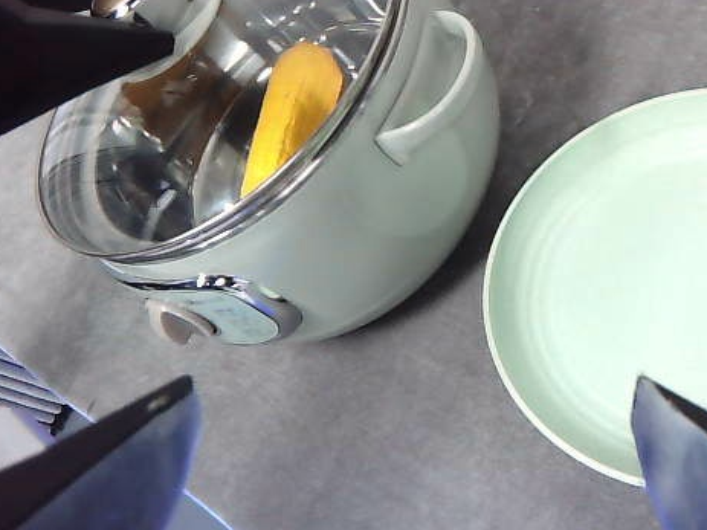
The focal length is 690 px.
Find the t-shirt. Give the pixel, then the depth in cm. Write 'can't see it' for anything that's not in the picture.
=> can't see it
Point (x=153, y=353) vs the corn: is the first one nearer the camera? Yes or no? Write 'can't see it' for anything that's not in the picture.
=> No
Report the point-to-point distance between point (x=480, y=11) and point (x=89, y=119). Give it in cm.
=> 27.2
